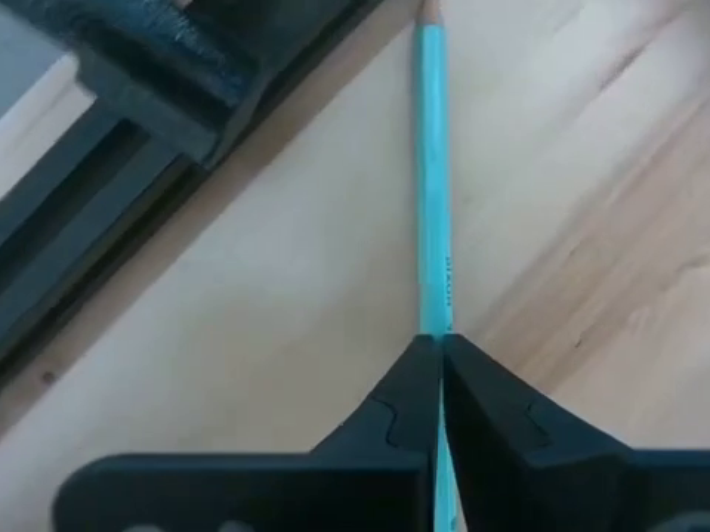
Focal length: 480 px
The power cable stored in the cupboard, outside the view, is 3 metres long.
Question: What's the depth to the teal pencil at pixel (x=432, y=176)? Write numbers in words.
Answer: Ten centimetres.

Question: Now determine: the point at pixel (x=83, y=204) or the surface at (x=18, y=384), which is farther from the camera?
Answer: The surface at (x=18, y=384).

Question: Which one is deeper in the image, the surface at (x=460, y=476) or the surface at (x=154, y=284)?
Answer: The surface at (x=154, y=284).

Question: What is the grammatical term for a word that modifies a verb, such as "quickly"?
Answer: An adverb

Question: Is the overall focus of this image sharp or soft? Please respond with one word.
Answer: Soft

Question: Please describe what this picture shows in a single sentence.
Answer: The picture shows a teal pencil on a pale wooden surface, with black gripper fingers at the bottom edge and a dark, grooved object at the upper left.

Question: What is the depth value of the surface at (x=22, y=479)? Write numbers in words.
Answer: Twelve centimetres.

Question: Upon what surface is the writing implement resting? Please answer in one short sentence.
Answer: The pencil is resting on a light wooden surface.

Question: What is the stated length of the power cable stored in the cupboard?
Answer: 3 metres

